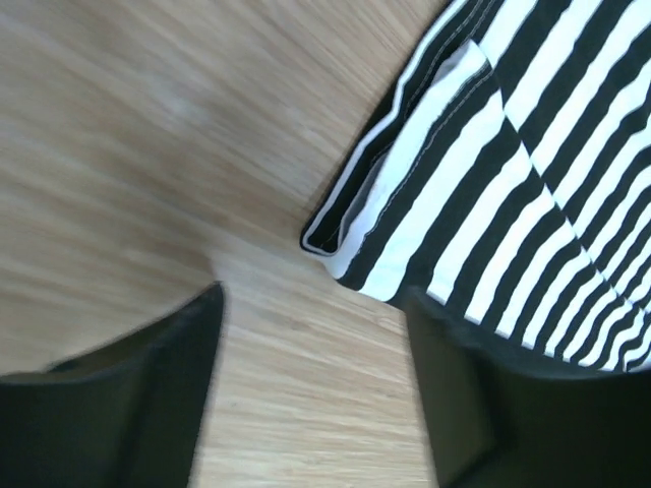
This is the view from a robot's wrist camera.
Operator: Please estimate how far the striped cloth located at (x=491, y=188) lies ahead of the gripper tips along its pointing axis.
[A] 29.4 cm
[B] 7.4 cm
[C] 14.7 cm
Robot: [B]
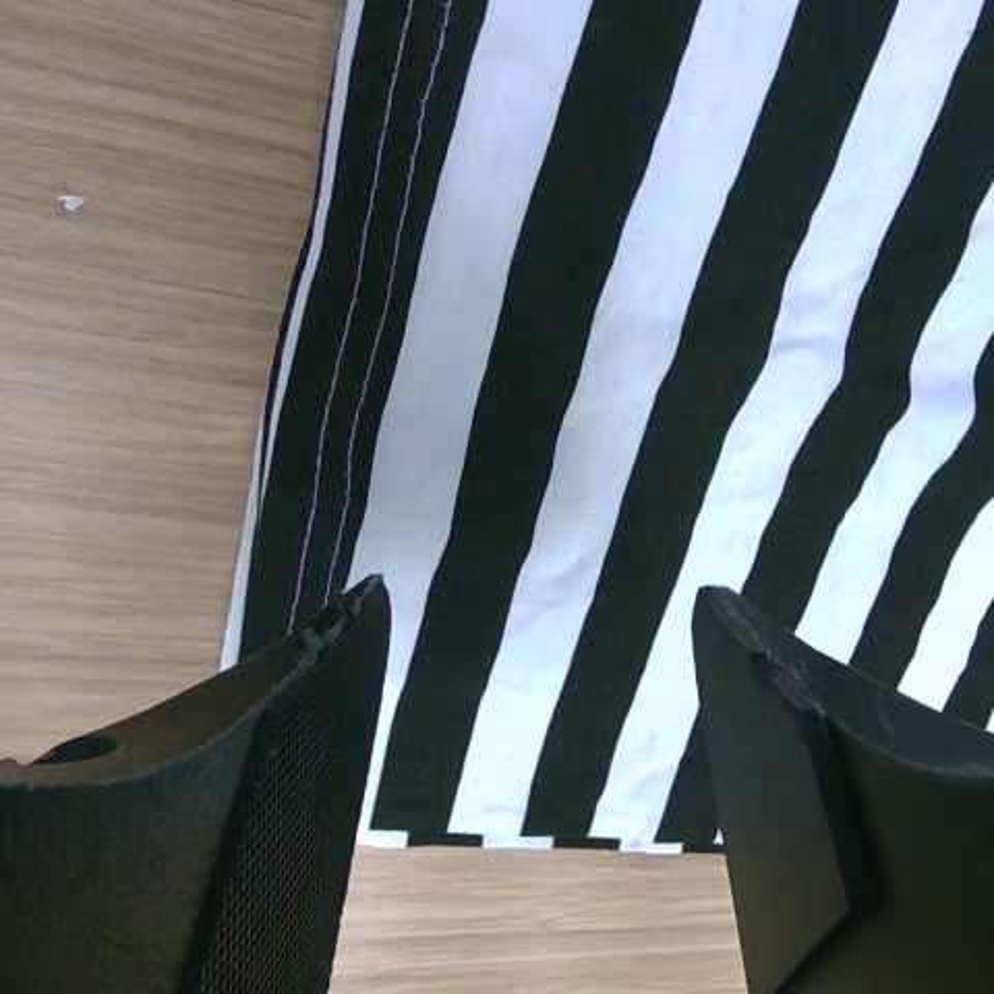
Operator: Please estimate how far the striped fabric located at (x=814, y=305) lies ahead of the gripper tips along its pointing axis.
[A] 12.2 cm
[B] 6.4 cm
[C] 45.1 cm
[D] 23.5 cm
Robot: [B]
